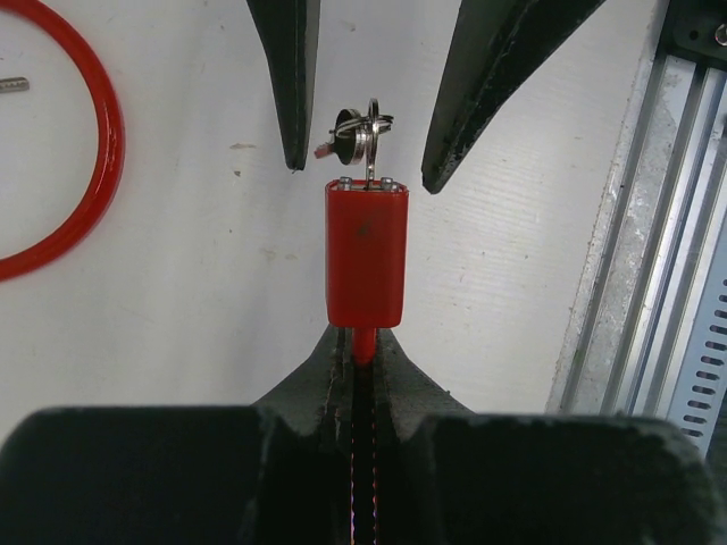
The depth at the spot at (178, 308) is 27.5 cm.
The range from the camera to the spot at (436, 132) is 12.6 cm.
Seen from the camera, the spot at (349, 388) lies at a depth of 8.8 cm.
From the viewpoint of this photo, the spot at (74, 351) is 27.2 cm away.
Along the camera's viewing axis, the spot at (220, 99) is 26.7 cm out.
The spot at (551, 384) lies at a distance from the spot at (178, 308) of about 24.9 cm.
